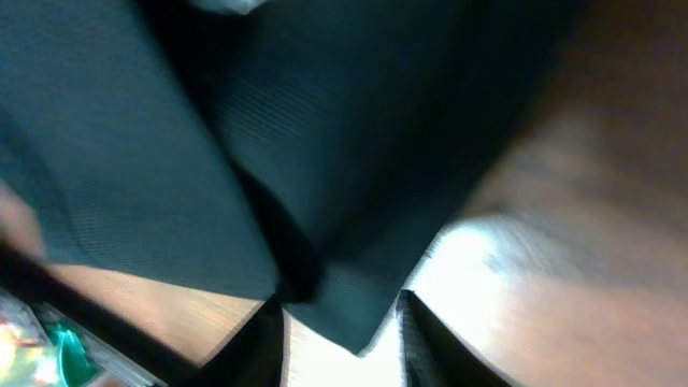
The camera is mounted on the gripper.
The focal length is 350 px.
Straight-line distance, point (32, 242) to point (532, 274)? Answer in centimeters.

~36.2 cm

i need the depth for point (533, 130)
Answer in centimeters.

~8.4 cm

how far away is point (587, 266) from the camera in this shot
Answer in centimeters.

~9.4 cm

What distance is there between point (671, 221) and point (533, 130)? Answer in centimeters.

~3.7 cm

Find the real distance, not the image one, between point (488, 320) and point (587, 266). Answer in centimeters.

~3.7 cm

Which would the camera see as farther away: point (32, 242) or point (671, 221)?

point (32, 242)

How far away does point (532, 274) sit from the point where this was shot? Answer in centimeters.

~10.2 cm

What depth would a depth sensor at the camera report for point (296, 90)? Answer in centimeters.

~9.3 cm

